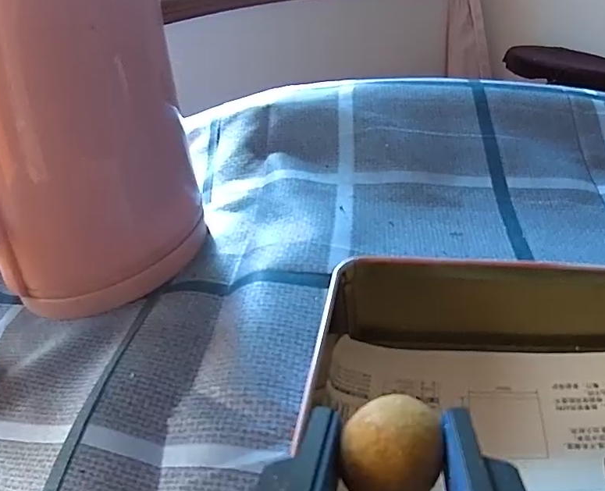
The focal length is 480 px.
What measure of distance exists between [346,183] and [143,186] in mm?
134

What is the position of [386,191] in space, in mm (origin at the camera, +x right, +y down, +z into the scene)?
(53, -35, 307)

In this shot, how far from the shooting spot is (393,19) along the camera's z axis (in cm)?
176.8

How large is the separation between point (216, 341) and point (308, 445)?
0.126 m

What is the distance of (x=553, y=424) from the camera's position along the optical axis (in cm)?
15.3

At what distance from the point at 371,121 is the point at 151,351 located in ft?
0.723

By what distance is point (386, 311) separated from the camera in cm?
19.1

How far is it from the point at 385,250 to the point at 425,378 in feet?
0.314

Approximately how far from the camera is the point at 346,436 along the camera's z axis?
0.340 feet

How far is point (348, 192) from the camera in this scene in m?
0.310

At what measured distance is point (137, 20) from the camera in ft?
0.747

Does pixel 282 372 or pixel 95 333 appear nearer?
pixel 282 372

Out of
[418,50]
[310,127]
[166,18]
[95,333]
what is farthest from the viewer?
[418,50]

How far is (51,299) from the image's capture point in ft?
0.799

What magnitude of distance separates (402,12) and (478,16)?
532 mm

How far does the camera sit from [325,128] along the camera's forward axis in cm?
34.0

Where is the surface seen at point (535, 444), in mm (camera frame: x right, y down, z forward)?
(83, 72, 147)

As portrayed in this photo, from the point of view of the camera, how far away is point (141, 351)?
210 millimetres

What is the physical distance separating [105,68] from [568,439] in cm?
26.7

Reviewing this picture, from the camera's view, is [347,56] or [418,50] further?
[418,50]

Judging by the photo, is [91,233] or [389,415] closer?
[389,415]

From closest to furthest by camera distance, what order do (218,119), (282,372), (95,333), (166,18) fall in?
(282,372), (95,333), (218,119), (166,18)

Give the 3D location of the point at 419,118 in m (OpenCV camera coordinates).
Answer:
(0.083, -0.095, 0.336)
